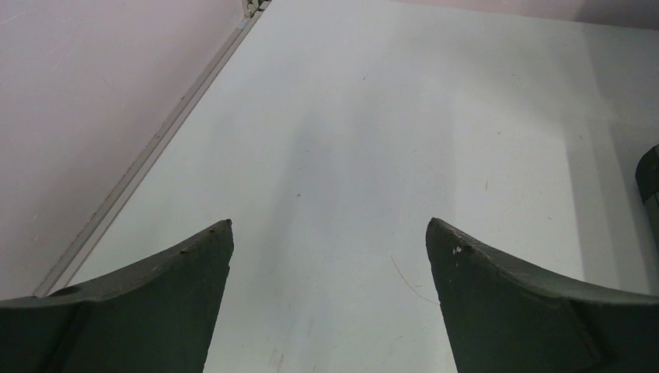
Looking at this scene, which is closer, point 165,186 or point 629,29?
point 165,186

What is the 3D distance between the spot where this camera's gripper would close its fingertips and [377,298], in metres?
0.110

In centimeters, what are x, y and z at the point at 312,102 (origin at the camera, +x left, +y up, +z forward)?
(2.0, 8.8, 34.9)

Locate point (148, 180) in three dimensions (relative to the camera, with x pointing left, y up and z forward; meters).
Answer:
(0.166, 0.006, 0.300)

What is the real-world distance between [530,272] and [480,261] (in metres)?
0.013

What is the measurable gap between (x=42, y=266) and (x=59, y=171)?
0.284 feet

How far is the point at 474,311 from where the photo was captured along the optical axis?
0.325ft

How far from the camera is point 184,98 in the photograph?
0.416 m

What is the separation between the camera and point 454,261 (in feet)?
0.379

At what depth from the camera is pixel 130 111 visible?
35.3 cm

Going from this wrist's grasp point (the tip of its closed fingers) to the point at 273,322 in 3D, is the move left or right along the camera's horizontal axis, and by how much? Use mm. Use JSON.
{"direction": "left", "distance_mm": 38}

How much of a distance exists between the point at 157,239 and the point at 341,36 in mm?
310

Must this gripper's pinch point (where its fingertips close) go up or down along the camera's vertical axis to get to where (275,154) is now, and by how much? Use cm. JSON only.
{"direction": "up", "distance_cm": 4.9}

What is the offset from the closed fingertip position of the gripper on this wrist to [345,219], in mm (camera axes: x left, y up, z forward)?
(-12, -7, 122)

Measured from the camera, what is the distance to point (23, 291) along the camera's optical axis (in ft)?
0.929

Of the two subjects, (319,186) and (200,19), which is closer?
(319,186)

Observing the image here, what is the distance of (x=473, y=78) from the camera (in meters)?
0.361

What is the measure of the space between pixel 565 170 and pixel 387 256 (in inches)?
7.10

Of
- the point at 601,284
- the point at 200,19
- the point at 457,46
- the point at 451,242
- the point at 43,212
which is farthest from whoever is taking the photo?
the point at 200,19

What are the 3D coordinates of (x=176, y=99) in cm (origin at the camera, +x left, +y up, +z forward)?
(19.3, 10.8, 41.1)

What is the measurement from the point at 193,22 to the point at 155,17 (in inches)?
2.50

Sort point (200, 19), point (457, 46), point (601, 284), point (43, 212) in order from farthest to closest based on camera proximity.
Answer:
1. point (200, 19)
2. point (457, 46)
3. point (43, 212)
4. point (601, 284)

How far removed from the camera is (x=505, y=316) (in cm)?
8.2

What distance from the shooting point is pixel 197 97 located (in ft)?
1.200

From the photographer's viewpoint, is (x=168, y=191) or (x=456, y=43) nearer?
(x=168, y=191)

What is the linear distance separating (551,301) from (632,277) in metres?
0.248

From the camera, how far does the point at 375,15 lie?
0.438 meters
